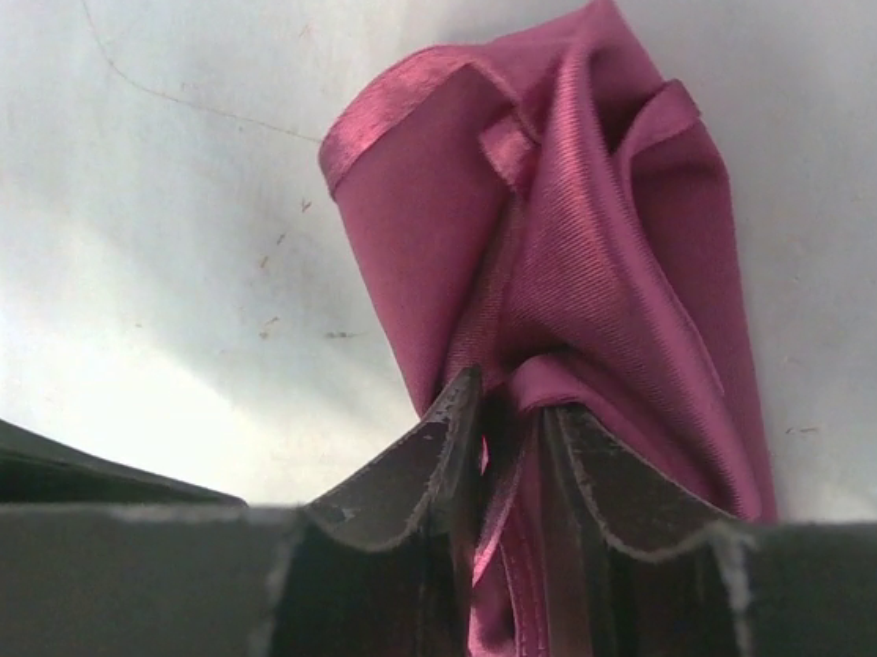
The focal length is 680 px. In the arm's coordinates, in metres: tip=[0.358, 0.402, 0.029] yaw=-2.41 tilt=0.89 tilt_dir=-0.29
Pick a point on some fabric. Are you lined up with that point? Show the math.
Fabric: at (521, 163)
Spot straight below the gripper: (538, 369)
Offset right in the image ≈ 0.009 m (measured parallel to the ground, though from here the point appears left of the landing spot)
Offset up in the image ≈ 0.047 m
Image right, in the arm's axes = (cos(yaw), sin(yaw)) = (cos(-2.41), sin(-2.41)) = (-0.744, -0.668)
Image up, in the arm's axes = (-sin(yaw), cos(yaw)) = (0.668, -0.744)
Move = offset right * image right + offset up * image up = 0.009 * (-0.744, -0.668) + 0.047 * (0.668, -0.744) = (0.025, -0.041) m
Goal = tip + move = (0.358, 0.402) + (0.025, -0.041) = (0.383, 0.361) m
Distance to move = sqrt(0.025^2 + (-0.041)^2) = 0.048 m
Lined up (within 0.02 m)? 0.048 >= 0.02, so no
